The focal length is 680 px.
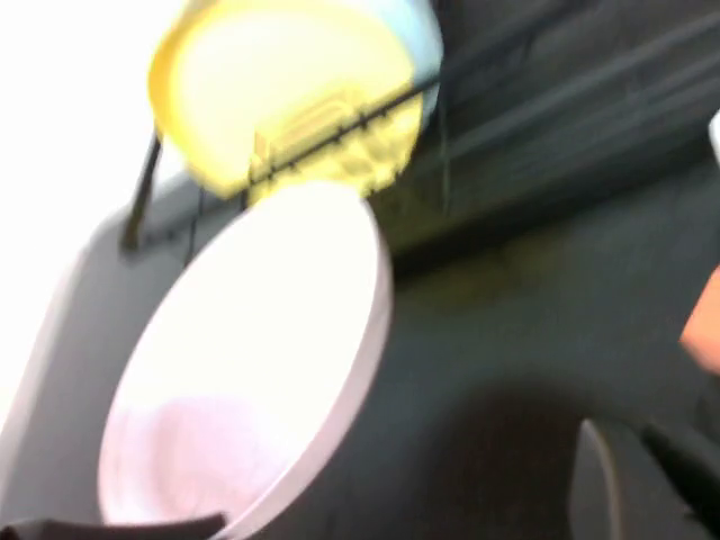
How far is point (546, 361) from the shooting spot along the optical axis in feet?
1.215

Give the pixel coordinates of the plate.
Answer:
(246, 372)

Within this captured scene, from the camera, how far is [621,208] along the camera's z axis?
38.5cm

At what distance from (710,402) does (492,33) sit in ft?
1.080

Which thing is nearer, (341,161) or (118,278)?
(341,161)

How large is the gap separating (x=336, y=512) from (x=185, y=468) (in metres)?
0.120

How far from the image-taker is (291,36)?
45.1 centimetres

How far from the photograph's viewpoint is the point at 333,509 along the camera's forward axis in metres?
0.415

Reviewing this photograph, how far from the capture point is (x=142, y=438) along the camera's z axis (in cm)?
35.1

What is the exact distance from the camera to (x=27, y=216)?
91.1cm

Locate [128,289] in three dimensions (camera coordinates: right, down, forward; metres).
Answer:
(-0.233, 0.005, 0.698)

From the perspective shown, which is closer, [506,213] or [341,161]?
[506,213]

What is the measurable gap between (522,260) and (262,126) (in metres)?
0.223

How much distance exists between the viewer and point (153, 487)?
328 mm

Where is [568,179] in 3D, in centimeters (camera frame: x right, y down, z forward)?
(12.7, -6.4, 41.5)

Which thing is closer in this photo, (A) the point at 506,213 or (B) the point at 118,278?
(A) the point at 506,213

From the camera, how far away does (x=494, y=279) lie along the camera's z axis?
41.7 cm

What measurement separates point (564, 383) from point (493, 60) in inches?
10.14
